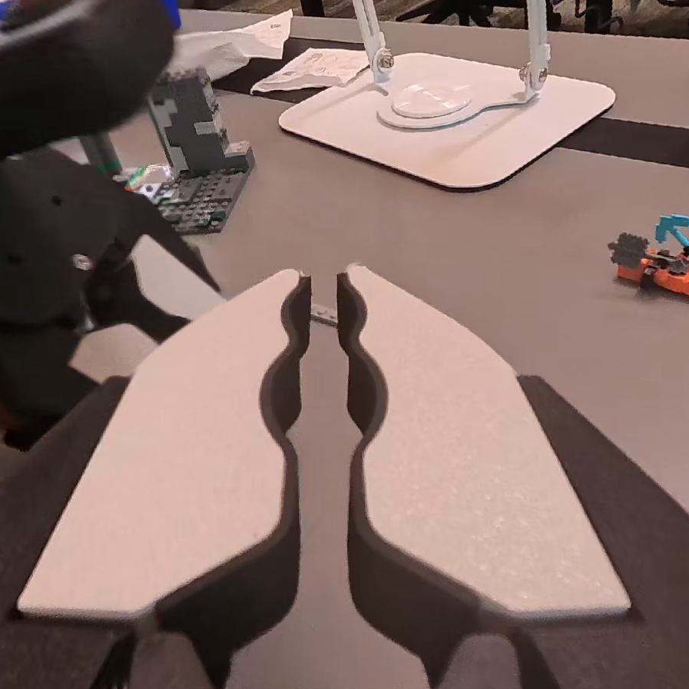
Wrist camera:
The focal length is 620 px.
Q1. Which is nearer to the camera, would you say: the surface at (388, 589) or the surface at (98, 47)?
A1. the surface at (388, 589)

Q2. From the camera, how far is the surface at (313, 138)? Roughly is fine.
A2. about 0.47 metres

Q3. How much extra distance from the camera does the surface at (248, 667) have compared with the surface at (51, 533)? Roughly is fine.
A3. about 0.13 metres

Q4. Report the point-to-point distance between the surface at (51, 533) and the surface at (114, 258). Roughly is fine.
A4. about 0.17 metres

Q5. Taking depth into account, what's the distance between the surface at (313, 138) and the surface at (133, 32)? Roughly is fine.
A5. about 0.35 metres

Q6. In this image, which is closer: the surface at (114, 258) or the surface at (133, 32)?
A6. the surface at (133, 32)

